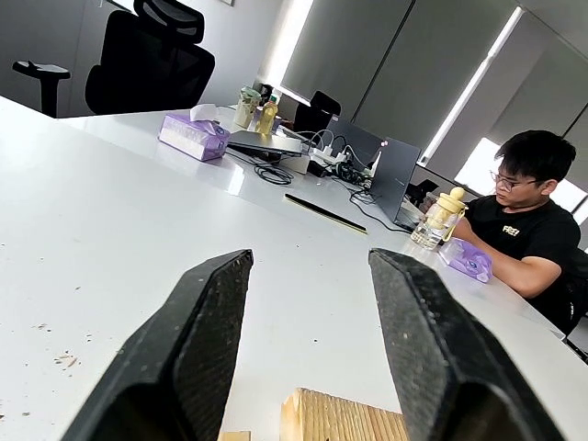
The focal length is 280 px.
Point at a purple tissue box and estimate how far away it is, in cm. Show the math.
Location: (203, 140)
Edges: (187, 153), (199, 122)
Size in the image = √((199 − 187)² + (153 − 122)²) = 33 px
Real size ≈ 6.8 cm
Depth = focal length × real size ÷ size in the image = 280 × 6.8 ÷ 33 = 57.7 cm
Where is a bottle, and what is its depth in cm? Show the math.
Location: (444, 215)
Edges: (423, 246), (462, 188)
Size in the image = √((462 − 423)² + (246 − 188)²) = 70 px
Real size ≈ 18.6 cm
Depth = focal length × real size ÷ size in the image = 280 × 18.6 ÷ 70 = 74.4 cm
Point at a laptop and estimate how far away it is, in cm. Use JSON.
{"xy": [397, 158], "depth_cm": 93.8}
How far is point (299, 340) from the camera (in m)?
0.266
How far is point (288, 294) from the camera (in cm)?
32.0
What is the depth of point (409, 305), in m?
0.067
